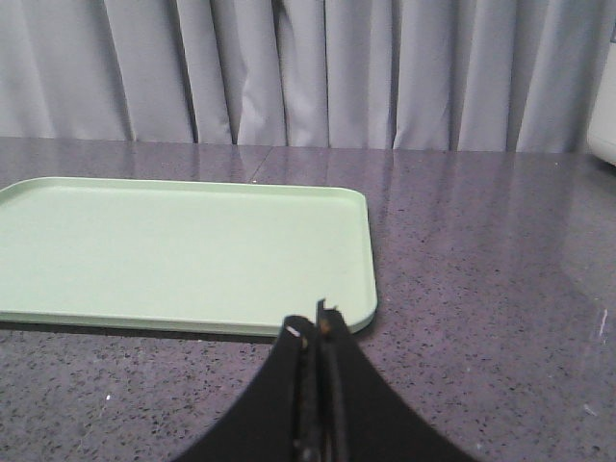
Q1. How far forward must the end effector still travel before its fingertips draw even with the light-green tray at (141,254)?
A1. Close to 24.9 cm.

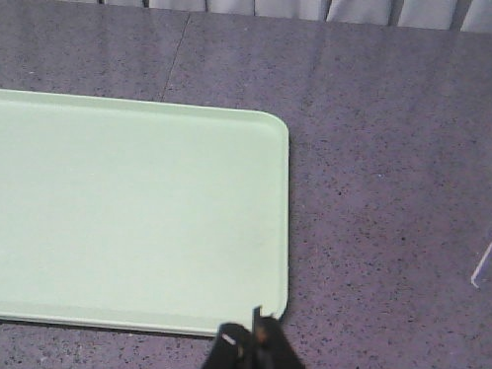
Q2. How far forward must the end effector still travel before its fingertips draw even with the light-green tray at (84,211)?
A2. Close to 28.3 cm.

